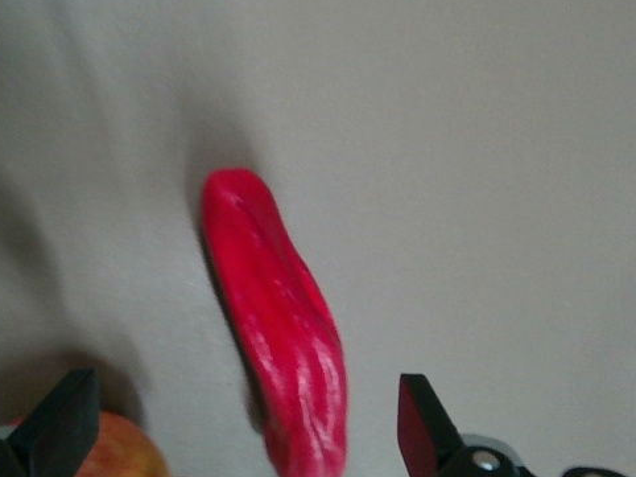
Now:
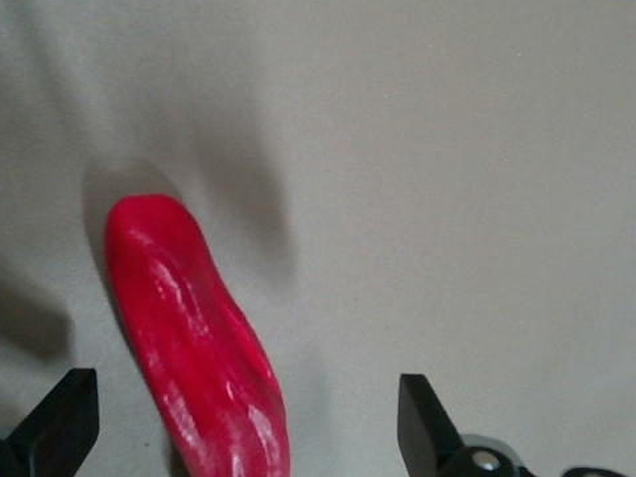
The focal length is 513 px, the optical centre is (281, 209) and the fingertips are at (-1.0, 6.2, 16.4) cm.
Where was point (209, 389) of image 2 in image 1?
[282, 321]
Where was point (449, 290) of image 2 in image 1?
[493, 266]
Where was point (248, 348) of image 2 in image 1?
[312, 292]
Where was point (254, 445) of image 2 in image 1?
[317, 371]
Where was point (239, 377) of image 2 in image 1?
[305, 313]
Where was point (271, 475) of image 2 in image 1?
[331, 398]
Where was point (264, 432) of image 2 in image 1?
[325, 360]
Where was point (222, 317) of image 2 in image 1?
[291, 266]
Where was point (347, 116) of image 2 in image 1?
[391, 111]
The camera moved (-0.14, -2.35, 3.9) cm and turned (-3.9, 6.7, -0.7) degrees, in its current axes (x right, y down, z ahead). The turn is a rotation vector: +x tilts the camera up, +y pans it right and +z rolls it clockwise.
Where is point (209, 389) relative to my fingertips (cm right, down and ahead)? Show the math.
Match in image 1: (282, 321)
Lens distortion: small
Corrected for the turn = (282, 321) rotated by (3.9, -6.7, 0.7) degrees = (221, 285)
Shift in y = 285 - 389 = -104 px
Pixels from centre = 285 - 209 = 76 px
Depth = (focal length * move down - pixels from centre * move ahead) / shift = (513 * (-2.35) - 76 * 3.9) / (-104) = (-1205.55 - 296.4) / (-104) = -1501.95 / (-104) = 14.4 cm
Right of the camera = (x - centre x) * depth / focal length = (209 - 281) * 14.4 / 513 = -2.0 cm
Down from the camera = (y - centre y) * depth / focal length = (389 - 209) * 14.4 / 513 = 5.1 cm
Offset = (right, down, depth) - fingertips = (-2.0, 5.1, 14.4) - (-1.0, 6.2, 16.4) = (-1.0, -1.1, -2.0) cm
Between the fingers? maybe
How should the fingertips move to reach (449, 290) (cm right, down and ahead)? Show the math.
Match in image 1: (493, 266)
Lens distortion: small
Corrected for the turn = (493, 266) rotated by (3.9, -6.7, 0.7) degrees = (424, 231)
Shift in y = 231 - 290 = -59 px
Pixels from centre = 231 - 209 = 22 px
Depth = (focal length * move down - pixels from centre * move ahead) / shift = (513 * (-2.35) - 22 * 3.9) / (-59) = (-1205.55 - 85.8) / (-59) = -1291.35 / (-59) = 21.9 cm
Right of the camera = (x - centre x) * depth / focal length = (449 - 281) * 21.9 / 513 = 7.2 cm
Down from the camera = (y - centre y) * depth / focal length = (290 - 209) * 21.9 / 513 = 3.5 cm
Offset = (right, down, depth) - fingertips = (7.2, 3.5, 21.9) - (-1.0, 6.2, 16.4) = (8.2, -2.7, 5.5) cm
Between the fingers? no
